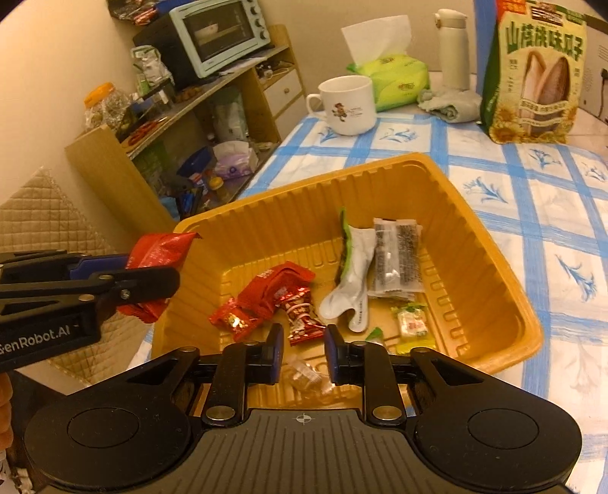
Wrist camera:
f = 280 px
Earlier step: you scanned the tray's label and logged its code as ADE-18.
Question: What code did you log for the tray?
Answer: The code I logged for the tray was ADE-18.

Question: Identify the one closer to the camera: the spot located at (397, 258) or the orange plastic tray located at (494, 274).
Answer: The orange plastic tray.

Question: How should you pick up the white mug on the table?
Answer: Grip it gently and keep it upright.

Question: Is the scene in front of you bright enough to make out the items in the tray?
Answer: Yes, the scene is lit well enough to make out the items in the tray.

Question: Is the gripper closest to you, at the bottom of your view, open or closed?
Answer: Open.

